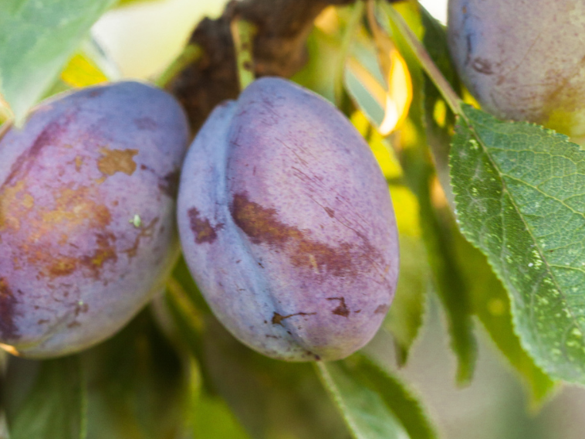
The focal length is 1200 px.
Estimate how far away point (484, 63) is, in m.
0.183
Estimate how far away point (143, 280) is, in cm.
18.9
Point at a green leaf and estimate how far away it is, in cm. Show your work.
Location: (431, 212)
Opposite edges: (406, 5), (461, 382)
Span in the image = sqrt((461 - 406)**2 + (382 - 5)**2) = 381 px
Actual span ~ 7.1 cm
Depth = focal length * actual span / span in the image = 1200 * 7.1 / 381 = 22.4 cm
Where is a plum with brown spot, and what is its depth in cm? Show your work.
Location: (288, 223)
Opposite edges: (248, 86), (327, 358)
Span in the image = sqrt((327 - 248)**2 + (358 - 86)**2) = 283 px
Actual span ~ 4.1 cm
Depth = focal length * actual span / span in the image = 1200 * 4.1 / 283 = 17.4 cm
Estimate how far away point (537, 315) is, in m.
0.166
